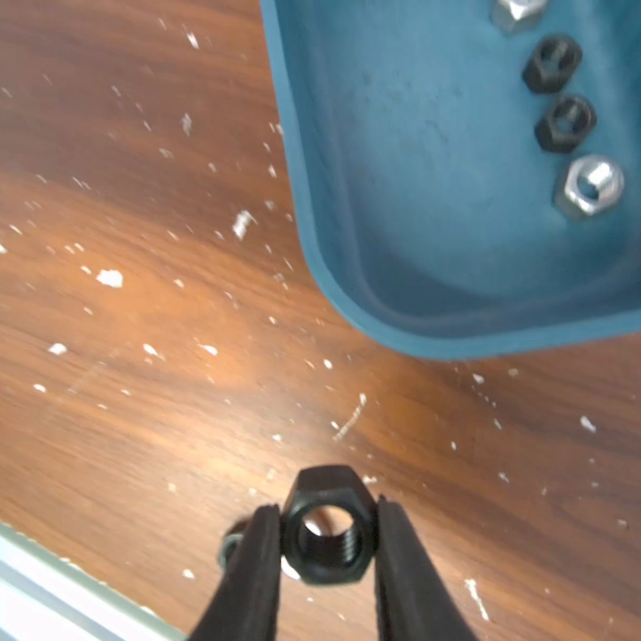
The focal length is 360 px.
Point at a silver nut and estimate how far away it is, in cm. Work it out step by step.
Location: (590, 188)
Edge pixels: (561, 176), (620, 199)
Apparent span = sqrt((620 - 561)^2 + (199 - 176)^2) = 63 px
Actual span ≈ 2.8 cm
Distance = focal length * actual span / apparent span = 360 * 2.8 / 63 = 16.0 cm
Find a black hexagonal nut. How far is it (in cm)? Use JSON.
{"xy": [326, 559], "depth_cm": 9.2}
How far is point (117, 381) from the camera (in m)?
0.209
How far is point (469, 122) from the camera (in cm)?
19.3
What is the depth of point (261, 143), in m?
0.214
